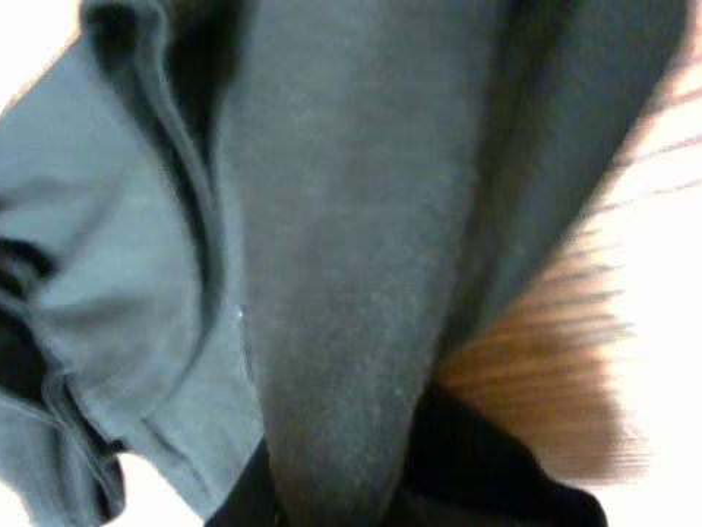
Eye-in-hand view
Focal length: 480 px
(1) What's the distance to pixel (280, 109) from the camera position?
A) 877 millimetres B) 232 millimetres C) 451 millimetres D) 119 millimetres
Solution: D)
(2) need distance pixel (461, 164) to pixel (280, 109)
A) 15 millimetres B) 47 millimetres C) 27 millimetres
Solution: B)
(3) Need depth of pixel (461, 164) from the camera.
A) 534 millimetres B) 113 millimetres C) 246 millimetres D) 1160 millimetres
Solution: B)
(4) Please tell me the depth of pixel (84, 245) as seen from the camera.
A) 186 millimetres B) 269 millimetres C) 389 millimetres D) 129 millimetres
Solution: A)
(5) From the camera's point of view, is pixel (98, 268) more than 460 millimetres away?
A) No B) Yes
Solution: A)
(6) What depth does the camera see pixel (8, 294) at?
A) 359 millimetres B) 614 millimetres C) 1051 millimetres D) 210 millimetres
Solution: D)
(7) How much distance separates the camera from pixel (562, 354)?
A) 373 millimetres B) 609 millimetres C) 228 millimetres D) 140 millimetres
Solution: D)
